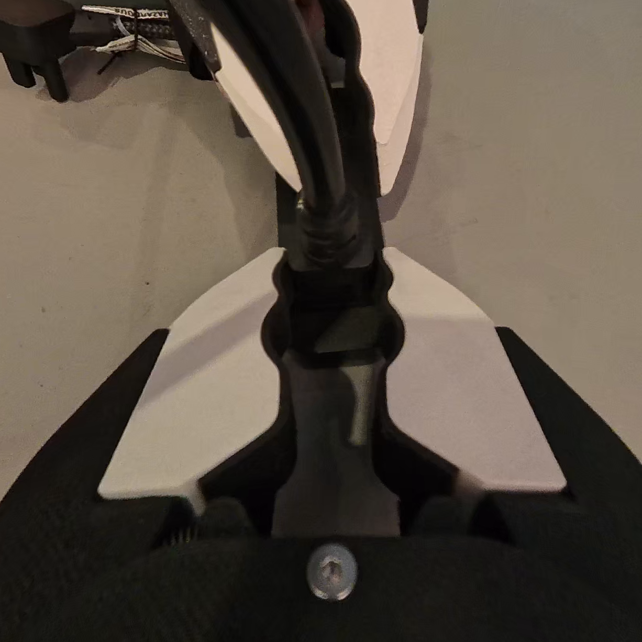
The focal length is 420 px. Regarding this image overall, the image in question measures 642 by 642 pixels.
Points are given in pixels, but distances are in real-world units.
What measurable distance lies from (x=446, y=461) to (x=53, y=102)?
0.253 m

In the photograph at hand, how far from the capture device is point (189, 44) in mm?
173

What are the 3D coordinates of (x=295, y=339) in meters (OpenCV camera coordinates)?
(-0.008, 0.005, 0.144)

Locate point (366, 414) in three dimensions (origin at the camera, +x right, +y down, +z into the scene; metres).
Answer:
(0.017, 0.032, 0.154)

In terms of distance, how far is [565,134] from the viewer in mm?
188

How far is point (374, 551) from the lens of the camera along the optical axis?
0.181ft

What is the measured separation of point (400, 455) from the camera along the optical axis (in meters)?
0.073

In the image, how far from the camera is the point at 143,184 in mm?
193

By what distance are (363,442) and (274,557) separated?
99 millimetres

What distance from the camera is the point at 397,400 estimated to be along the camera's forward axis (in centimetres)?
7.9

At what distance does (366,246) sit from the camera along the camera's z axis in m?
0.117

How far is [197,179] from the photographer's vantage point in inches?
7.58

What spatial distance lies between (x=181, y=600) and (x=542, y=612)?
4.0 cm

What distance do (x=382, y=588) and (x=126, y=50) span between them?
0.880 feet

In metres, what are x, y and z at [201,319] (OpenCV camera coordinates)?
(-0.027, -0.001, 0.100)

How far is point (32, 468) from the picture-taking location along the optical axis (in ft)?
0.232
